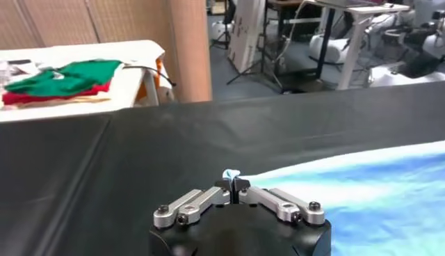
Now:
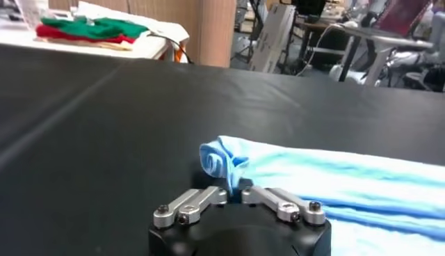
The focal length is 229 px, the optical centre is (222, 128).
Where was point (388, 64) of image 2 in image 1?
[367, 30]
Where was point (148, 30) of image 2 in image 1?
[121, 63]
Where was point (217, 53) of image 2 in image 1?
[196, 57]
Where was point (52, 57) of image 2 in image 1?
[28, 132]
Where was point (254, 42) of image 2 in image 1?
[229, 26]
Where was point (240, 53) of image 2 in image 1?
[218, 40]
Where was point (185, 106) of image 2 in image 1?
[183, 175]
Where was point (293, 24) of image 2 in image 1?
[266, 4]
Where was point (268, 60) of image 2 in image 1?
[246, 45]
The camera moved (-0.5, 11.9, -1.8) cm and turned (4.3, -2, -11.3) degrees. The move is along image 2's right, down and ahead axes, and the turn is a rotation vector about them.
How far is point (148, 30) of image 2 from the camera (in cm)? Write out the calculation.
Match in image 1: (121, 63)
Lens distortion: small
Corrected for the turn = (121, 63) rotated by (-4.3, 2, 11.3) degrees = (145, 65)
Parallax in y = 65 - 30 = 35 px
Pixels from centre = 65 - 128 = -63 px
Depth = (focal length * move down - pixels from centre * move ahead) / parallax = (229 * 11.9 - (-63) * (-1.8)) / 35 = (2725.1 - 113.4) / 35 = 2611.7 / 35 = 74.6 cm
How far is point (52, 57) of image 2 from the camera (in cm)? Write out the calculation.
Match in image 1: (28, 132)
Lens distortion: small
Corrected for the turn = (28, 132) rotated by (-4.3, 2, 11.3) degrees = (43, 113)
Parallax in y = 113 - 57 = 56 px
Pixels from centre = 113 - 128 = -15 px
Depth = (focal length * move down - pixels from centre * move ahead) / parallax = (229 * 11.9 - (-15) * (-1.8)) / 56 = (2725.1 - 27) / 56 = 2698.1 / 56 = 48.2 cm
